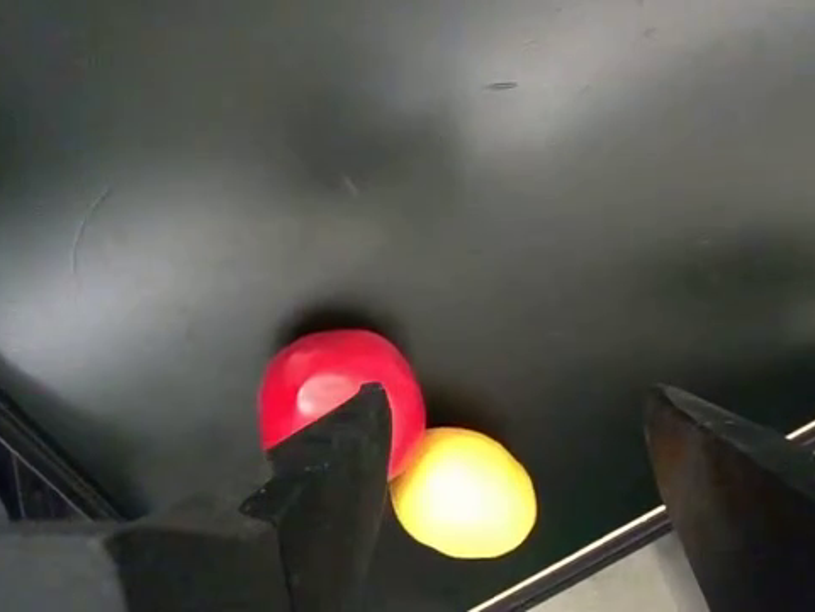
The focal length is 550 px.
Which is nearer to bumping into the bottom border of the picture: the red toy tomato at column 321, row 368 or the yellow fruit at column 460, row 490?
the yellow fruit

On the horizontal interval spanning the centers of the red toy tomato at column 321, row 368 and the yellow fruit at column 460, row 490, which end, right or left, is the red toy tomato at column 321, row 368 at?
left

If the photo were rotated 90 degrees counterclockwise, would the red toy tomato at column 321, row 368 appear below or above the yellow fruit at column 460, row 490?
below

